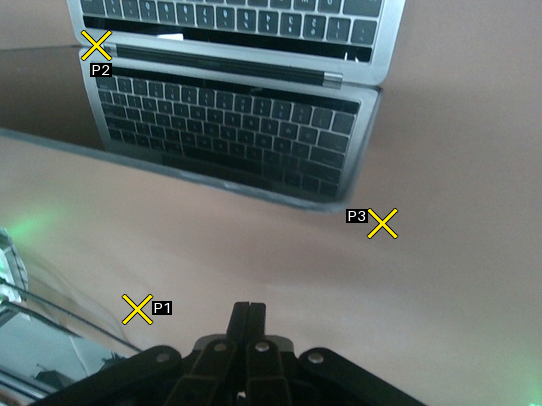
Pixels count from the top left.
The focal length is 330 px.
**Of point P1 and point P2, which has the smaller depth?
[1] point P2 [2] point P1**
1

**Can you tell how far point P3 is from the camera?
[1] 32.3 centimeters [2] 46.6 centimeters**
1

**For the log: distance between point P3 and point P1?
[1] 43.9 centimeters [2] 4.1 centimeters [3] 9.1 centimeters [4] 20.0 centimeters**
1

